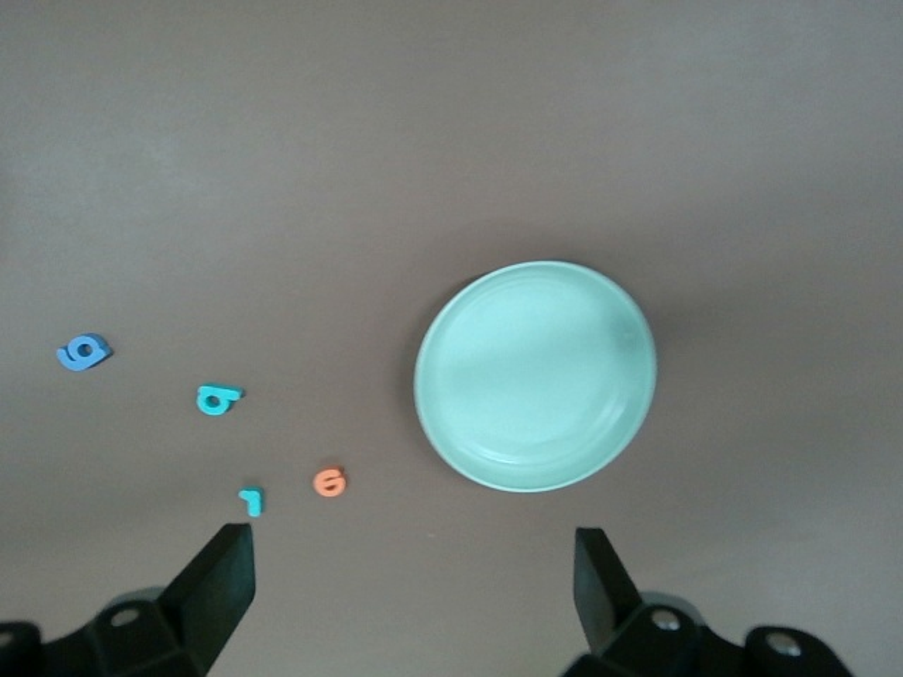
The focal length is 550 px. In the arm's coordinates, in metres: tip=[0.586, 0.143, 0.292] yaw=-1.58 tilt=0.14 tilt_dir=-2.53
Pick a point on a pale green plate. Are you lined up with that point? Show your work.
Pale green plate: at (536, 375)
Going straight down, the gripper lands at: (409, 332)
Gap right in the picture ≈ 0.107 m
Gap up in the picture ≈ -0.040 m
Picture right, in the arm's axes = (cos(yaw), sin(yaw)) = (cos(-1.58), sin(-1.58)) = (-0.009, -1.000)
Picture up, in the arm's axes = (-sin(yaw), cos(yaw)) = (1.000, -0.009)
Move = gap right * picture right + gap up * picture up = 0.107 * (-0.009, -1.000) + (-0.040) * (1.000, -0.009) = (-0.041, -0.107) m
Target = tip + move = (0.586, 0.143) + (-0.041, -0.107) = (0.545, 0.036) m
Length of the move = sqrt((-0.041)^2 + (-0.107)^2) = 0.115 m
Lined up (within 0.02 m)? 0.115 >= 0.02, so no
